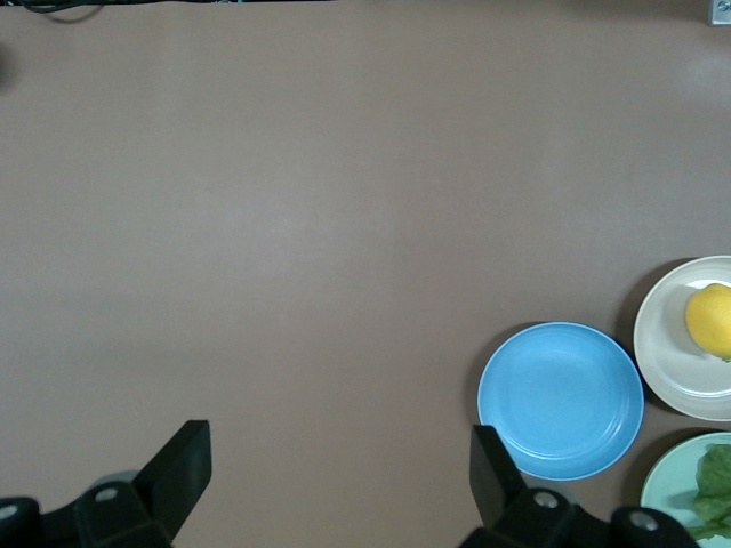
Tell me the distance from the viewpoint to the surface at x=109, y=199. Give it in metres. -> Roughly 0.612 m.
Quick one: depth of the surface at x=59, y=230? Give it in metres. -> 0.620 m, roughly.
From the camera, how far is the surface at x=442, y=273? Give it in metres. -> It's about 0.570 m away.
How far into the scene is the surface at x=378, y=330, counting from the camera? Give it in metres. -> I'd estimate 0.580 m.
From where this photo was taken, how far away is the surface at x=181, y=335? Give it in metres. -> 0.606 m from the camera.
How far into the scene is the surface at x=493, y=35, counting from the camera? Give it in metres. -> Estimated at 0.559 m.
Please estimate how far the surface at x=59, y=230 lies from the surface at x=689, y=506. Give it in metres. -> Approximately 0.905 m.
What depth would a depth sensor at the camera report for the surface at x=689, y=506? Give it in metres. -> Estimated at 0.542 m.
